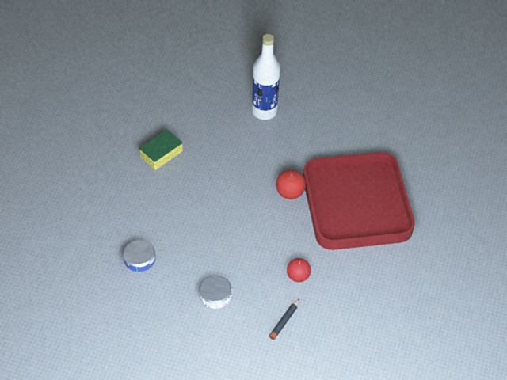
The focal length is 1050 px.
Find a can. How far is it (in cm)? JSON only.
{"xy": [139, 256], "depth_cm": 276.3}
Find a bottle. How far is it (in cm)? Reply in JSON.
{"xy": [265, 81], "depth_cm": 297.3}
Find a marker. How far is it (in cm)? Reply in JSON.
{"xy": [283, 320], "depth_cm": 267.7}
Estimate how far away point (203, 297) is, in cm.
269.3
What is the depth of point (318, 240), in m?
2.834
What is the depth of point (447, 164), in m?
3.020
